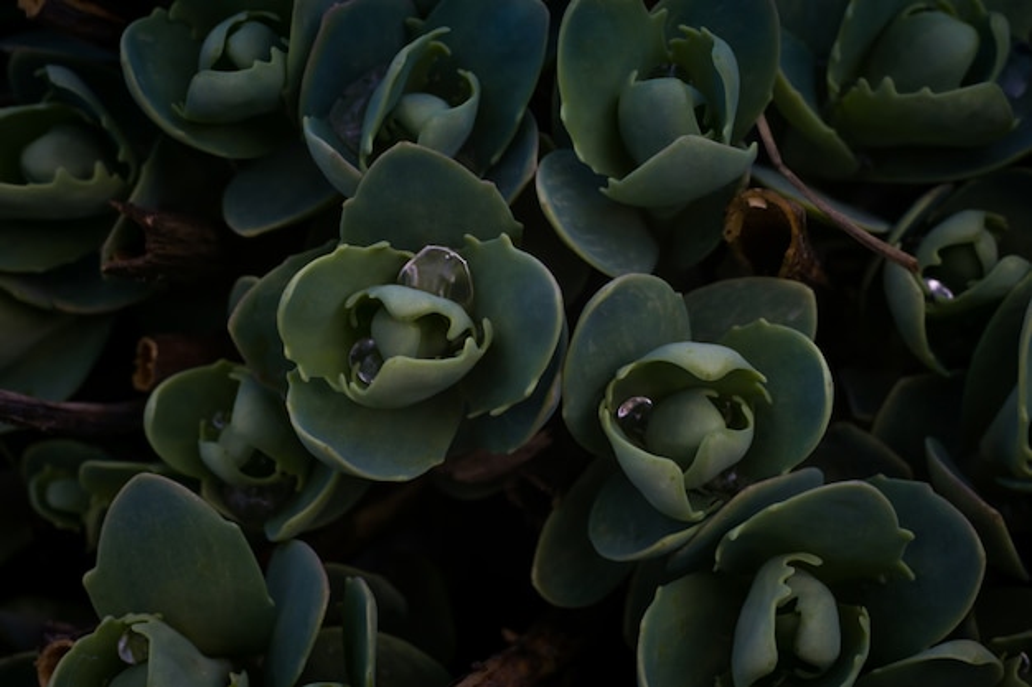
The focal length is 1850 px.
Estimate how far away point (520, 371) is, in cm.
22.9
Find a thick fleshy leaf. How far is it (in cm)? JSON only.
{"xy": [823, 534], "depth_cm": 22.8}
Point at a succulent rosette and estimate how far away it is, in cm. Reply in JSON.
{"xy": [419, 325], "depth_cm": 23.1}
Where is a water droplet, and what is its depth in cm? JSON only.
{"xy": [439, 274], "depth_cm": 23.5}
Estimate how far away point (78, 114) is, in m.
0.271
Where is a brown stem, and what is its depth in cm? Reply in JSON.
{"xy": [828, 210], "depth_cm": 24.8}
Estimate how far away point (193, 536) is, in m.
0.235
